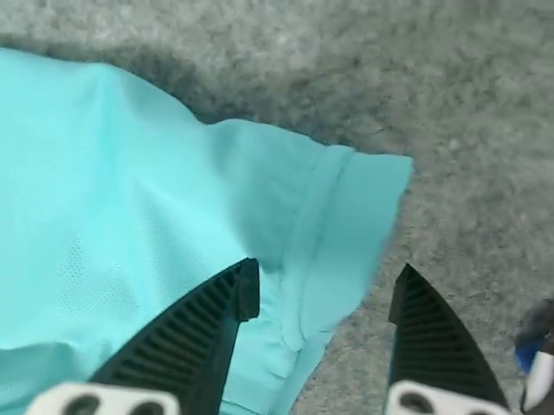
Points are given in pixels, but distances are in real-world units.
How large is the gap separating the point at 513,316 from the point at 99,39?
7.92 inches

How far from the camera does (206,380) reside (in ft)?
0.28

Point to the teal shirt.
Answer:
(157, 234)

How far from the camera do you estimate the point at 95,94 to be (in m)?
0.12

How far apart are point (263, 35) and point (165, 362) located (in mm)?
104

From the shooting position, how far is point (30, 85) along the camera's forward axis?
5.13 inches

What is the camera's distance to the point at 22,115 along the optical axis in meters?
0.13

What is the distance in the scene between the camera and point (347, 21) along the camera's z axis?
0.423 ft

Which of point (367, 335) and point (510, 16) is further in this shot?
point (367, 335)

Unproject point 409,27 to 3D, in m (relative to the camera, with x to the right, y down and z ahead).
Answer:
(0.041, -0.060, 0.129)

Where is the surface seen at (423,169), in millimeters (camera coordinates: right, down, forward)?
(52, -15, 148)

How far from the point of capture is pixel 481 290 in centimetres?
17.0

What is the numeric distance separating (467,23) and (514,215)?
0.247 feet

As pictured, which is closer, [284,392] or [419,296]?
[419,296]

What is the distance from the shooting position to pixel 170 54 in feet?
0.44

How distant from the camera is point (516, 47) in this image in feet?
0.43

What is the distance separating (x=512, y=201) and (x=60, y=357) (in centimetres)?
19.5

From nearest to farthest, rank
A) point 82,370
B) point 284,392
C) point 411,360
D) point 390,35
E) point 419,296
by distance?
point 411,360 → point 419,296 → point 390,35 → point 82,370 → point 284,392
